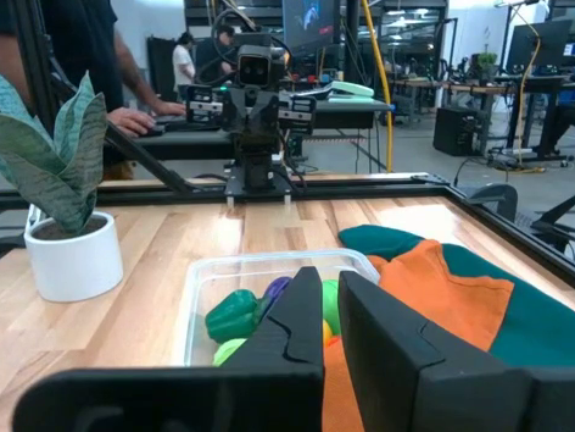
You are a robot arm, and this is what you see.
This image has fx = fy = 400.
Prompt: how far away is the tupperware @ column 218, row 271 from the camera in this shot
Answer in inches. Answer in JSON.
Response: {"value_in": 15.1}

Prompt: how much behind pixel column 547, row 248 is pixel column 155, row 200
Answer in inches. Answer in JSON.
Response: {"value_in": 8.9}

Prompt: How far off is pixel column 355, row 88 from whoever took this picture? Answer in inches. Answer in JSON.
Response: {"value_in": 43.3}

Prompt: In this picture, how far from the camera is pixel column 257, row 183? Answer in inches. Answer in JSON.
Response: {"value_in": 29.8}

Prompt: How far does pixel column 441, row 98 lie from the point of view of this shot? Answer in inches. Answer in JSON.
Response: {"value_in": 216.0}

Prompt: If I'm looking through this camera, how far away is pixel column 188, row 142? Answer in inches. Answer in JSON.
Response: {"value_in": 41.2}

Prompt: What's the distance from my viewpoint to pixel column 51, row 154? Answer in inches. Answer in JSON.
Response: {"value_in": 14.7}

